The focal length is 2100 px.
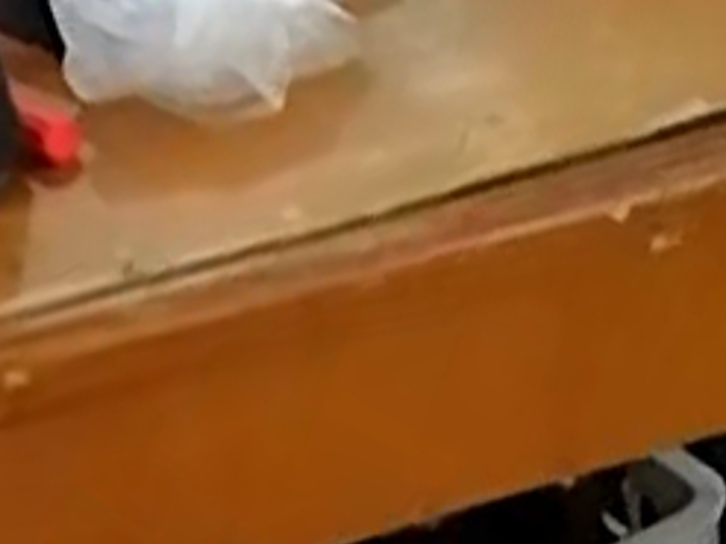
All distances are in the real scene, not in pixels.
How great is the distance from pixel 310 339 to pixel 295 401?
0.068 feet

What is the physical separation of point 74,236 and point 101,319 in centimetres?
4.7

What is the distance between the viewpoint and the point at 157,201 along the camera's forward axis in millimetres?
631

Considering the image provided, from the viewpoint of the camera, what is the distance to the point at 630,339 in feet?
2.120

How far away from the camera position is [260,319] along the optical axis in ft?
1.975

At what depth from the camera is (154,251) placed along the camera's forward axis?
1.993 ft

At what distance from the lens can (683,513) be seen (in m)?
0.962

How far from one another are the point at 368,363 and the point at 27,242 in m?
0.107

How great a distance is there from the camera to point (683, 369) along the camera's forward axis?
2.151ft

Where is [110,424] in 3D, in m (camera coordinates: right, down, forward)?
(-0.072, 0.043, 0.596)

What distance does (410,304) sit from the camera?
0.622m

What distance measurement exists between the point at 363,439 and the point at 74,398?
9.9 cm

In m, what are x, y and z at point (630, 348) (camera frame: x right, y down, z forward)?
(0.083, 0.024, 0.648)

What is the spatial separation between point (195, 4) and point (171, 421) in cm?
13.7

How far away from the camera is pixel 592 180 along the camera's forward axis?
0.615 meters

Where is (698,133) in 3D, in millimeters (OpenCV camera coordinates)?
(100, -41, 625)

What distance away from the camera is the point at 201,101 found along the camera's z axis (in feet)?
2.187
